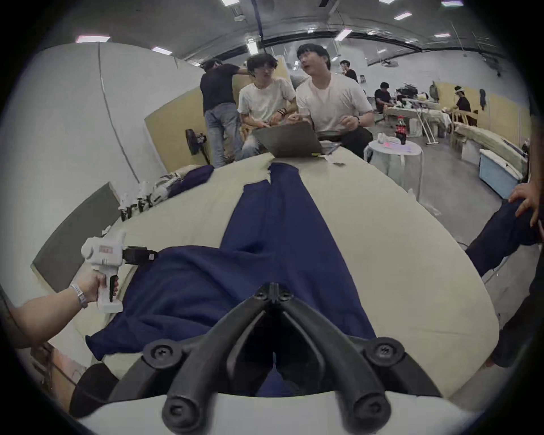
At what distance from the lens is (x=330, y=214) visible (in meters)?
0.349

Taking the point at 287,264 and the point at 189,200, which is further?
the point at 189,200

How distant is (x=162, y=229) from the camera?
0.537 m

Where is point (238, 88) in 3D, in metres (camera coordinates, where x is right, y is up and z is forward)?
(-0.398, 1.516, 1.475)

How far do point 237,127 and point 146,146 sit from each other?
148.9cm

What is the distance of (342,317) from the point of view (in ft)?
0.551

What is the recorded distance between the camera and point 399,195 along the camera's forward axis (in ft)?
1.080

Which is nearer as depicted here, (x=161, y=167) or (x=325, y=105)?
(x=325, y=105)

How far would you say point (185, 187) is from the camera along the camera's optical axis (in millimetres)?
869

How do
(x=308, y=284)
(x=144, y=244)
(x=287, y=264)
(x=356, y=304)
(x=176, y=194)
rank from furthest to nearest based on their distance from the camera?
1. (x=176, y=194)
2. (x=144, y=244)
3. (x=287, y=264)
4. (x=308, y=284)
5. (x=356, y=304)

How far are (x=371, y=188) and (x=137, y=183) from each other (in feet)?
7.415

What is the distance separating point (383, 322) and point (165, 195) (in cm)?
111.8

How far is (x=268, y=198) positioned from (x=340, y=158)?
38.4 cm

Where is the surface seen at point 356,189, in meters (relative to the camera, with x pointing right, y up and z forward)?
(0.233, 0.077, 0.399)

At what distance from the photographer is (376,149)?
66.5cm

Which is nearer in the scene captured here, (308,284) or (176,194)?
(308,284)

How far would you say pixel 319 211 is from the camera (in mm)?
349

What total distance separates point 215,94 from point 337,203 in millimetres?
1555

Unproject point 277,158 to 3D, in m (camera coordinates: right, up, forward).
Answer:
(0.028, 0.318, 0.827)

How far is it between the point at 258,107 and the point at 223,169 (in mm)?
708

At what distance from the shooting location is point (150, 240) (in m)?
0.502

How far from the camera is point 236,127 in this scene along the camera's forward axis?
132.4 centimetres

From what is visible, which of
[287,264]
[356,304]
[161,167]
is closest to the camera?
[356,304]
